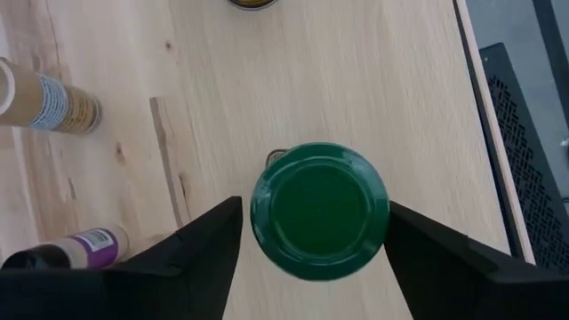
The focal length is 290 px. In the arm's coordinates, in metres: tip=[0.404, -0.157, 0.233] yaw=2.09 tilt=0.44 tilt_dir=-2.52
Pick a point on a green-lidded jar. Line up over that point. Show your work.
Green-lidded jar: at (321, 203)
Going straight down, the gripper lands at: (313, 212)
Gap right in the image ≈ 0.002 m
Gap up in the image ≈ 0.004 m
Image right, in the arm's axes = (cos(yaw), sin(yaw)) = (cos(2.09), sin(2.09)) = (-0.496, 0.868)
Image up, in the arm's axes = (-sin(yaw), cos(yaw)) = (-0.868, -0.496)
Move = gap right * image right + gap up * image up = 0.002 * (-0.496, 0.868) + 0.004 * (-0.868, -0.496) = (-0.004, 0.000) m
New position = tip + move = (0.404, -0.157) + (-0.004, 0.000) = (0.400, -0.157) m
Length of the move = sqrt((-0.004)^2 + 0.000^2) = 0.004 m
Lined up already (within 0.02 m)? 0.004 < 0.02, so yes
